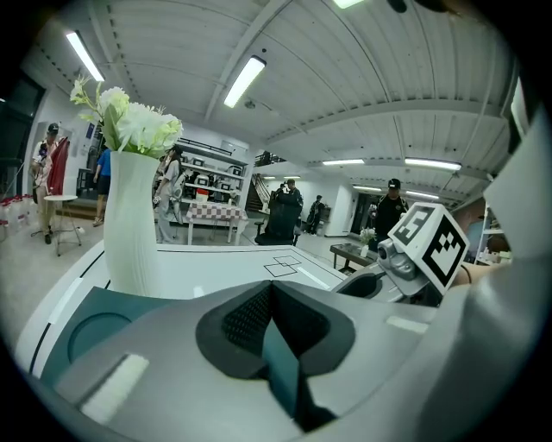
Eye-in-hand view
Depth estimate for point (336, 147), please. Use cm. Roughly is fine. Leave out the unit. 317
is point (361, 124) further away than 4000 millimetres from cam Nope
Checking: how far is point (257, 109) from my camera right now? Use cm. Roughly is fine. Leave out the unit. 232
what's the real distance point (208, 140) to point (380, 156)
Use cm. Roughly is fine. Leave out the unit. 799
